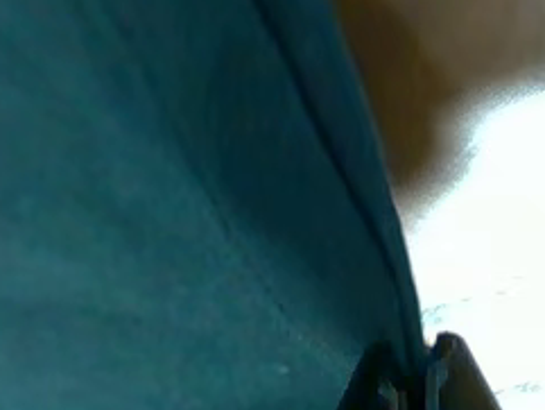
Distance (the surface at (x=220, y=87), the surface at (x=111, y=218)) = 4.0 cm
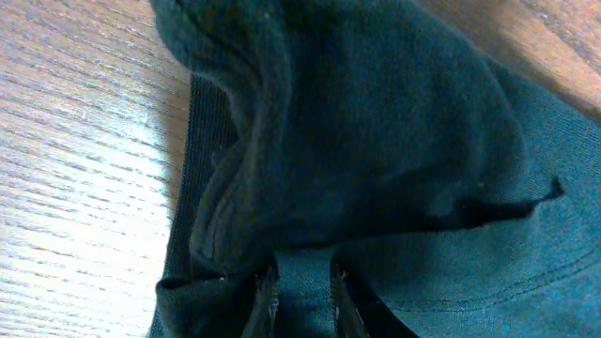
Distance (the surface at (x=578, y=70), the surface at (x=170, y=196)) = 12.8 cm
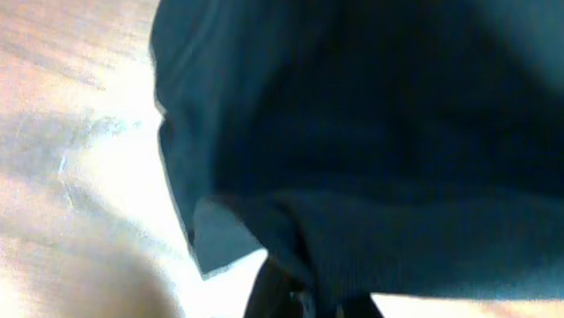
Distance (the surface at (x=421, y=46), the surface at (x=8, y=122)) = 17.0 cm
